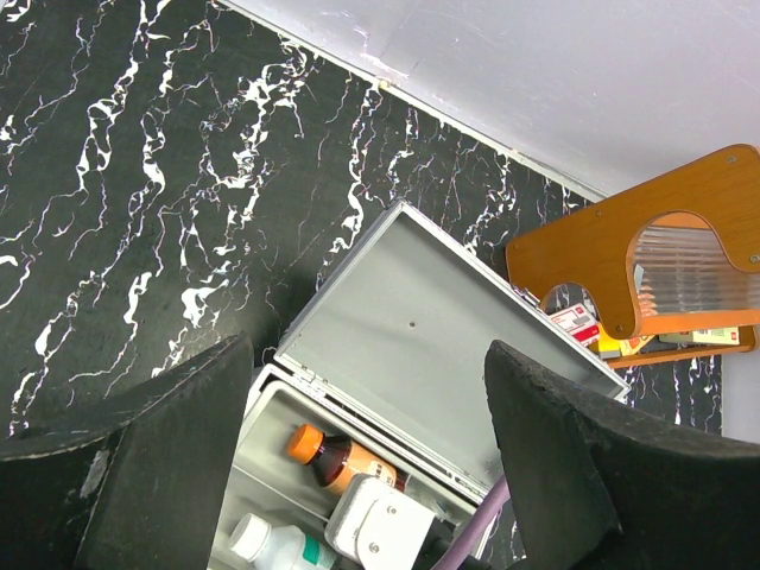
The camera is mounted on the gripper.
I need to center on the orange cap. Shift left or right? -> Left, no doubt.
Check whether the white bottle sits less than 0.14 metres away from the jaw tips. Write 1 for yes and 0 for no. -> 0
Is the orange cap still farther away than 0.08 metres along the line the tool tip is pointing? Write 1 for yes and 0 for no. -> 0
